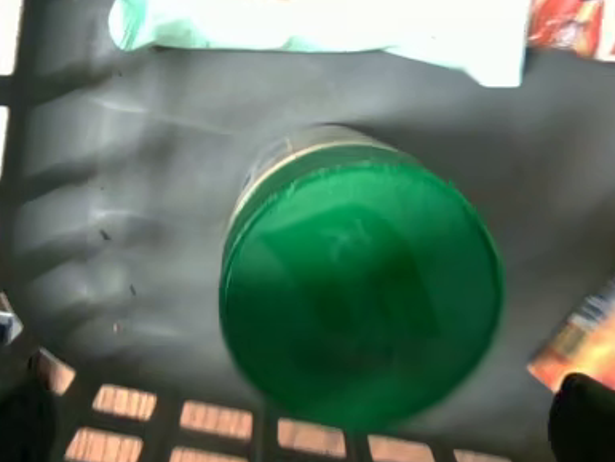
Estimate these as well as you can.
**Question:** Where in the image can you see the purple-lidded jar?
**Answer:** not visible

**Question:** The point at [226, 223] is how far from the camera?
**Answer:** approx. 19.6 centimeters

**Question:** dist the point at [334, 405] to the point at [168, 280]?
**Answer:** approx. 10.2 centimeters

